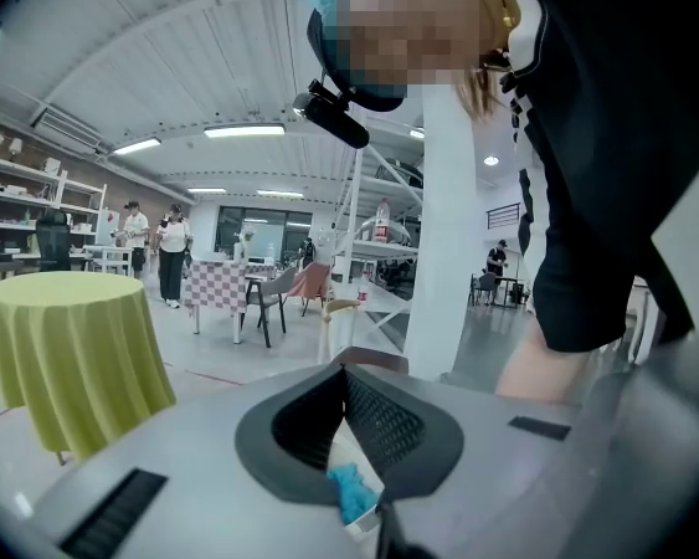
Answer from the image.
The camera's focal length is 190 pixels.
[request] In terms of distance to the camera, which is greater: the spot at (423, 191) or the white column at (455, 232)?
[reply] spot at (423, 191)
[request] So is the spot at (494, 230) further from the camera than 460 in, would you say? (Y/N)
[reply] N
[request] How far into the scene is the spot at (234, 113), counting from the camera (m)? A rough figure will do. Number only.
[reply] 1.83
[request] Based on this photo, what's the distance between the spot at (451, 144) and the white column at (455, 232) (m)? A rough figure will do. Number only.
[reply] 0.56
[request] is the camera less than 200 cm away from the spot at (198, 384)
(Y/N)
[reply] Y
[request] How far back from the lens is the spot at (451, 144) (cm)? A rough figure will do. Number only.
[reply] 91
